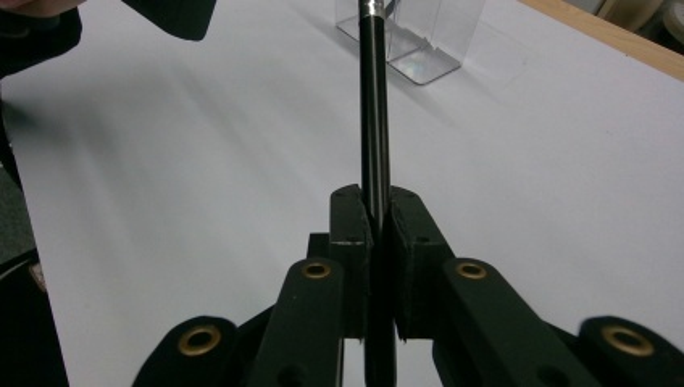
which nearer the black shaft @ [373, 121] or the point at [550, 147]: black shaft @ [373, 121]
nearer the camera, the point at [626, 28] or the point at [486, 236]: point at [486, 236]
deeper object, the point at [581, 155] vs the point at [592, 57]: point at [592, 57]
